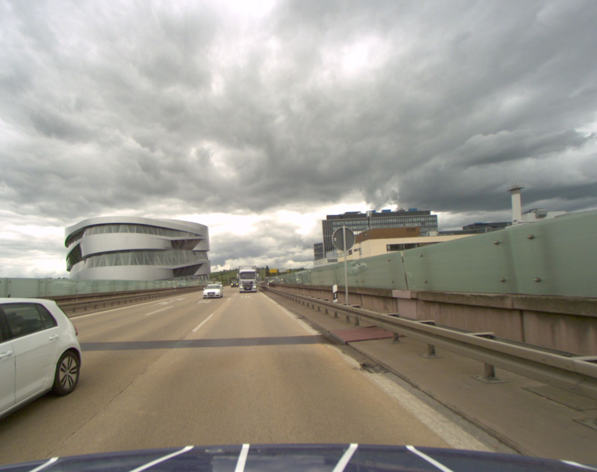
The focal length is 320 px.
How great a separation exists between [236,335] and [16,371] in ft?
22.0

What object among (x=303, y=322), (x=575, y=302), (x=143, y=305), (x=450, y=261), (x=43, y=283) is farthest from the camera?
(x=143, y=305)

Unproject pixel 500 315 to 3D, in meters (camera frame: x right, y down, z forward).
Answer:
(3.03, 1.26, 5.38)

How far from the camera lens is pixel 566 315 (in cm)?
437

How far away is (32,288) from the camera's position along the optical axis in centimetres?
1414

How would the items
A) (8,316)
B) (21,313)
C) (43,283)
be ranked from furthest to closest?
(43,283)
(21,313)
(8,316)

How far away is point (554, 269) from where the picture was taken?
4.82 meters

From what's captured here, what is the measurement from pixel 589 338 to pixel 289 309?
13467mm

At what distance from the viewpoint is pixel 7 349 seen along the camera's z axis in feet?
9.65

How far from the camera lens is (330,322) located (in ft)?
35.7

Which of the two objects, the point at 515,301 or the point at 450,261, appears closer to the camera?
the point at 515,301

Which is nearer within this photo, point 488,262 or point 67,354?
point 67,354

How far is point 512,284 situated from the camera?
545 centimetres

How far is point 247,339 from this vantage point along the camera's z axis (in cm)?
876

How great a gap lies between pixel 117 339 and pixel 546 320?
389 inches

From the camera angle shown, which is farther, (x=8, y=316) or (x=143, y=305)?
(x=143, y=305)

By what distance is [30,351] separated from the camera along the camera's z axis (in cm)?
323

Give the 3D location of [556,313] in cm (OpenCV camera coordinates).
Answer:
(317, 100, 451)

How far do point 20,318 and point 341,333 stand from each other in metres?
7.43

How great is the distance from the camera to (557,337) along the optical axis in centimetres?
461

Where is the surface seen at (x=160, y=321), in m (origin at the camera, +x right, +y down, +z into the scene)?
(-6.16, 3.71, 12.96)

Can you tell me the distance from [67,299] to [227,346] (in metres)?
15.1

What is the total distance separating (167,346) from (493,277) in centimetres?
720
